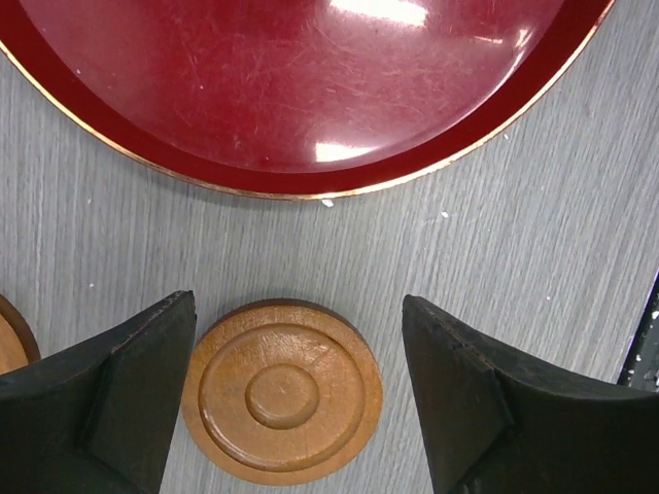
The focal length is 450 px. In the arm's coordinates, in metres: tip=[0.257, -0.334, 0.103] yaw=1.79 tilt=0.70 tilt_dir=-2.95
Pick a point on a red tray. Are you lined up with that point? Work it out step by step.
Red tray: pixel (293, 98)
Spot straight below the gripper: (296, 255)
Offset right in the picture ≈ -0.001 m
Offset up in the picture ≈ 0.079 m
Picture right, in the arm's axes = (cos(yaw), sin(yaw)) = (cos(1.79), sin(1.79)) = (-0.217, 0.976)
Picture up, in the arm's axes = (-sin(yaw), cos(yaw)) = (-0.976, -0.217)
Move = offset right × picture right + offset up × picture up = -0.001 × (-0.217, 0.976) + 0.079 × (-0.976, -0.217) = (-0.077, -0.018) m
Goal = tip + move = (0.257, -0.334) + (-0.077, -0.018) = (0.180, -0.352) m
Distance to move = √((-0.077)² + (-0.018)²) = 0.079 m
Lined up (within 0.02 m)? 0.079 ≥ 0.02, so no
